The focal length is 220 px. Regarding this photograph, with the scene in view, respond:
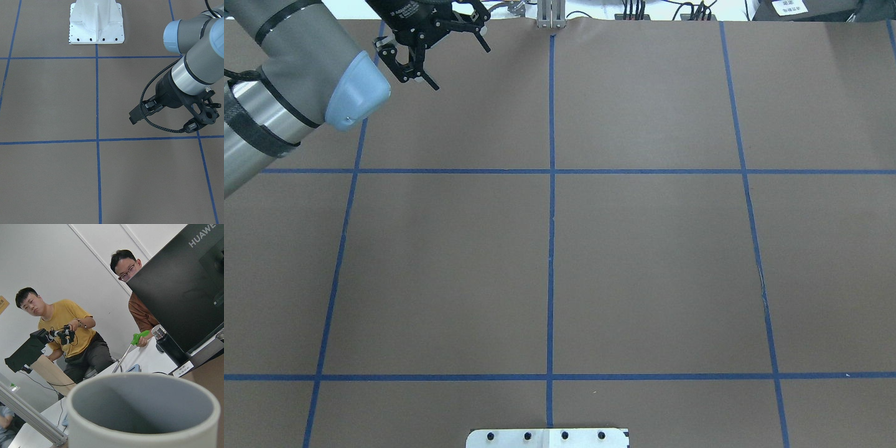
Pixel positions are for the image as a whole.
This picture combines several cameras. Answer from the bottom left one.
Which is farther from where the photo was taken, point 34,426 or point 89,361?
point 89,361

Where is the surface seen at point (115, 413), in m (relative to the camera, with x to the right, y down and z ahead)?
(0.002, 0.056, 0.156)

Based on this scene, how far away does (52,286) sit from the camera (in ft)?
8.814

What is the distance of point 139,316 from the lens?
1.668m

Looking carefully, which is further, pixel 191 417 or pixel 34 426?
pixel 34 426

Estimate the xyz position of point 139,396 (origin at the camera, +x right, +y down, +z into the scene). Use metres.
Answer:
(0.020, 0.044, 0.155)

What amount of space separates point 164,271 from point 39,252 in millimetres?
2270

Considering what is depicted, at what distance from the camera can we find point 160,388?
0.491ft

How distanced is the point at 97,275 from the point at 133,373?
8.234 ft

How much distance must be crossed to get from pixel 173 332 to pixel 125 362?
767 mm

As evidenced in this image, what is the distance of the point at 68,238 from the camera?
241.3cm

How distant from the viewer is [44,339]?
1522mm

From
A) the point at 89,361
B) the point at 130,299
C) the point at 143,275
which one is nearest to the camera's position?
the point at 143,275

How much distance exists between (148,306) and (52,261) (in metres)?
2.194

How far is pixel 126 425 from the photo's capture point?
0.161 meters

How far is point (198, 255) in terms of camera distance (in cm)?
64.3

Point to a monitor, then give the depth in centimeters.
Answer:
[192, 294], 67.1 centimeters

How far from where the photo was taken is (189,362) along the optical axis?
0.789 metres
